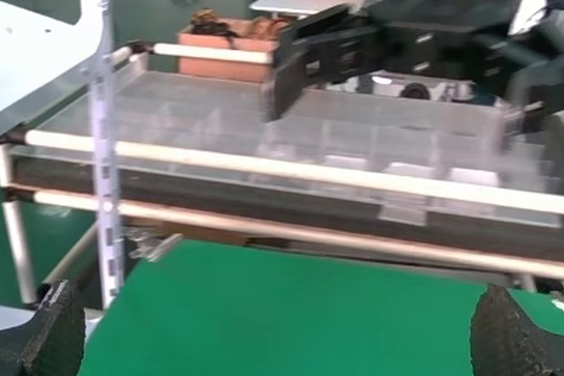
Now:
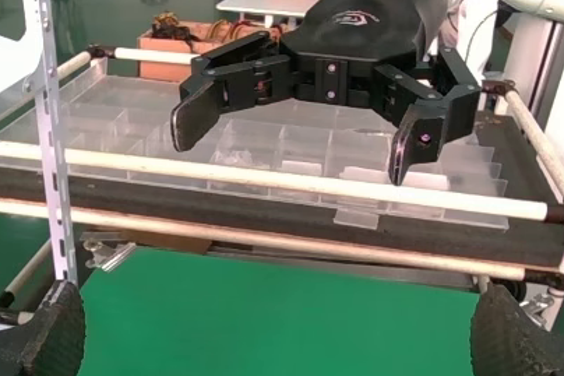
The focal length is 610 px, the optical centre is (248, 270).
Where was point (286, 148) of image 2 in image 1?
[330, 144]
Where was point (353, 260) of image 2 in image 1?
[397, 257]
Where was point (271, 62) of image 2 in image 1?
[360, 32]
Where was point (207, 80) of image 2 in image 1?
[298, 48]
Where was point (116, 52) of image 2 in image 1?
[156, 47]
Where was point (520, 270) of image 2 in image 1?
out of view
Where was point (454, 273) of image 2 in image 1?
[498, 272]
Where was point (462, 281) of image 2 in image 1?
[509, 281]
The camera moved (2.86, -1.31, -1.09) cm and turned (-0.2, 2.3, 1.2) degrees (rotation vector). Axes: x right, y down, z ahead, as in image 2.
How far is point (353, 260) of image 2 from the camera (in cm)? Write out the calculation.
Match in image 1: (397, 257)
Lens distortion: small
Without the rotation = (397, 257) rotated by (0.2, -2.3, -1.2) degrees = (371, 252)
Disparity in x = 371 - 353 = 18 px
Pixels from centre = 371 - 248 = 123 px
Depth = (focal length * move right - pixels from centre * move ahead) / disparity = (610 * 2.86 - 123 * (-1.09)) / 18 = (1744.6 - (-134.07)) / 18 = 1878.67 / 18 = 104.4 cm
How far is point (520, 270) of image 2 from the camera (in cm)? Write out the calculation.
Match in image 1: out of view, so can't triangulate
Depth ≈ 99.7 cm
